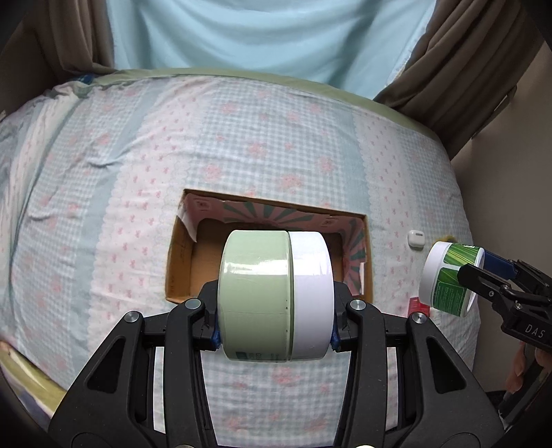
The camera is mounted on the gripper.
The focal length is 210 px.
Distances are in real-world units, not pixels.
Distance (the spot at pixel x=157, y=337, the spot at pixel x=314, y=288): 66 mm
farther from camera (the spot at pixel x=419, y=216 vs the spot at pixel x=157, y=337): The spot at pixel x=419, y=216
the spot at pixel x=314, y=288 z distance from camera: 76 mm
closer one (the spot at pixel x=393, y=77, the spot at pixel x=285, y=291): The spot at pixel x=285, y=291
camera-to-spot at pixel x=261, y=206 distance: 340 mm
